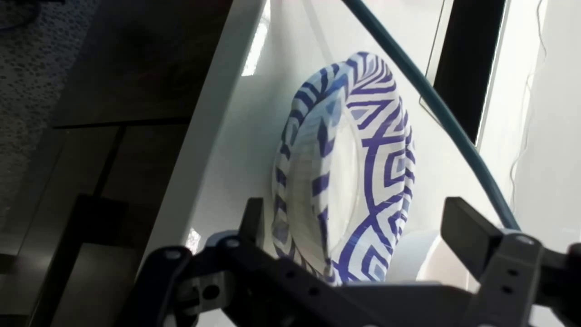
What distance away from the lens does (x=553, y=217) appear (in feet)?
1.85

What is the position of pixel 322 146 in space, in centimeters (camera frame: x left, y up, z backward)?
(-1.3, 0.8, -13.7)

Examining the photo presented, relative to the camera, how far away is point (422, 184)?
35.6 centimetres

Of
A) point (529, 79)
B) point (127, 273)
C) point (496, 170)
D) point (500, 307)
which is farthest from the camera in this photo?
point (529, 79)

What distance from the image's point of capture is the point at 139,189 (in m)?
0.26

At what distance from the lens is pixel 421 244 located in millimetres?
282

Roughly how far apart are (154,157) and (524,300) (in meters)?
0.24

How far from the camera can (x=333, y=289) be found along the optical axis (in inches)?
3.40

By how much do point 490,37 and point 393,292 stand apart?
0.49 m

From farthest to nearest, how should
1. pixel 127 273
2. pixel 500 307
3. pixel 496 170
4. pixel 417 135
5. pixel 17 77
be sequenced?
pixel 17 77, pixel 496 170, pixel 417 135, pixel 127 273, pixel 500 307

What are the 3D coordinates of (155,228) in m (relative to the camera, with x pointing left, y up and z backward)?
(0.081, -0.037, -0.197)

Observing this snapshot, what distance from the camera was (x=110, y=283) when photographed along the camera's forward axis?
0.24 metres

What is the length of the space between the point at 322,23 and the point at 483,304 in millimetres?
205

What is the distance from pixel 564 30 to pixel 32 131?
3.757 ft

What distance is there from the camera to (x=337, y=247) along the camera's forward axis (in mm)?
232

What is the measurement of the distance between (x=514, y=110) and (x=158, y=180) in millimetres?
570

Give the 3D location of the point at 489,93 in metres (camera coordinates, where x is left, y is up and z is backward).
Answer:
(-0.279, 0.102, -0.471)

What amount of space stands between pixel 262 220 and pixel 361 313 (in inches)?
3.12

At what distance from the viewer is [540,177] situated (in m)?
0.59

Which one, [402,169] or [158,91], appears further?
[158,91]

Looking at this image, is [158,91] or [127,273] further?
[158,91]

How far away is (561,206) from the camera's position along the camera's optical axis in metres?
0.56
